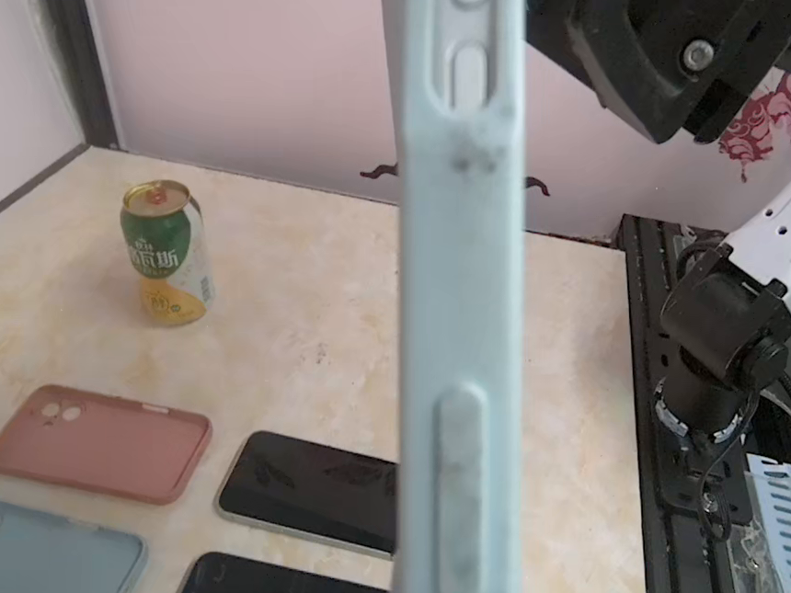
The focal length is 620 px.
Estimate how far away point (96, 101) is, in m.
0.854
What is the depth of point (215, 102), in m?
0.839
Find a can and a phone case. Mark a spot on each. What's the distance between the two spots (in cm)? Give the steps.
Can: pixel (164, 217), depth: about 52.0 cm
Phone case: pixel (84, 439), depth: about 48.0 cm
Offset in the image plane: about 17.3 cm
Depth offset = 52.0 - 48.0 = 4.0 cm
Total distance = sqrt(offset in the image plane^2 + depth offset^2) = sqrt(17.3^2 + 4.0^2) = 17.8 cm
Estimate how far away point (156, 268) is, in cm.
53.7
